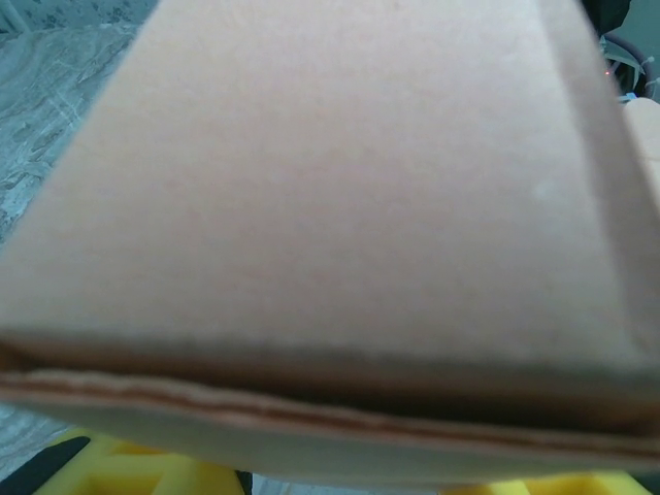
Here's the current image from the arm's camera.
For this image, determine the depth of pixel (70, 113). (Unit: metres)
about 0.474 metres
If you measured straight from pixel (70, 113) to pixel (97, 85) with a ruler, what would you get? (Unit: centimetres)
about 5.7 centimetres
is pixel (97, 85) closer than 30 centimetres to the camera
no
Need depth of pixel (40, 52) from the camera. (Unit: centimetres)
about 56.8 centimetres
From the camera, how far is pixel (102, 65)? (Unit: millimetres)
about 530 millimetres
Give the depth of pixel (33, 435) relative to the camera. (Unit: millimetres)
about 265 millimetres
